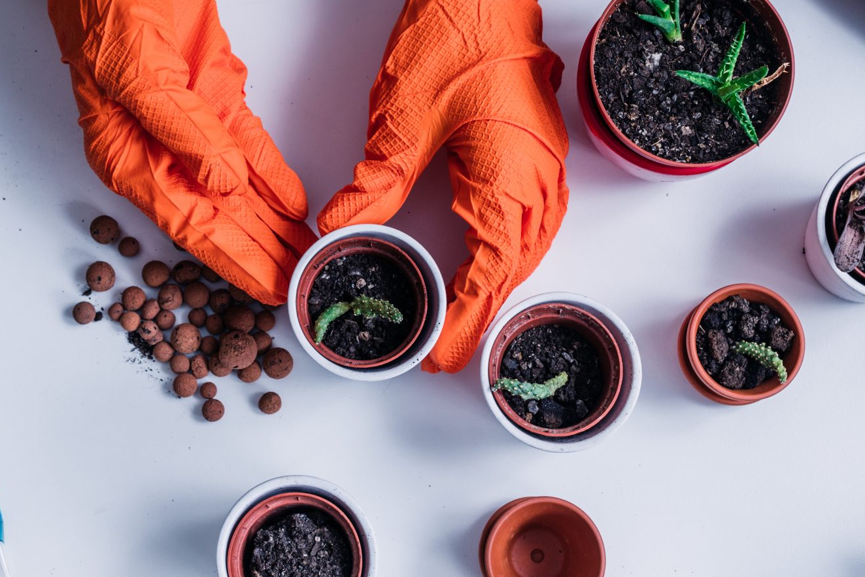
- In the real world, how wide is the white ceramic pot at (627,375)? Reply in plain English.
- For the white ceramic pot at (627,375), the width is 7.0 cm.
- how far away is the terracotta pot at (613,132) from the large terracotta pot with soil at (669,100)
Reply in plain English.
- The estimated distance from the terracotta pot at (613,132) to the large terracotta pot with soil at (669,100) is 3.4 cm.
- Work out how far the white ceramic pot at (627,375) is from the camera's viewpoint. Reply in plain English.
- Along the camera's viewing axis, the white ceramic pot at (627,375) is 50.5 cm out.
